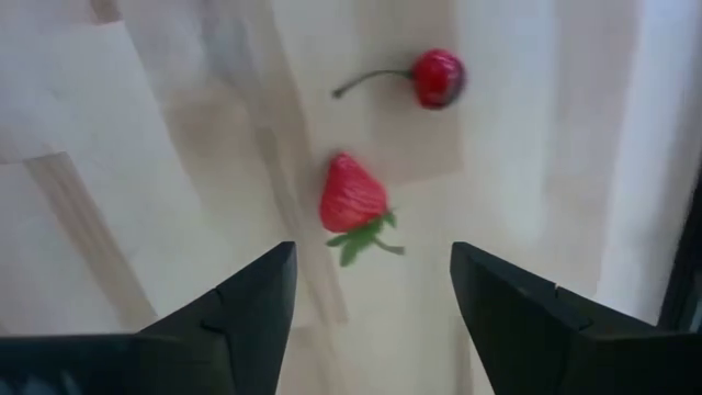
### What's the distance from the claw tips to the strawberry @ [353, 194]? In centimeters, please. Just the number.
7.1

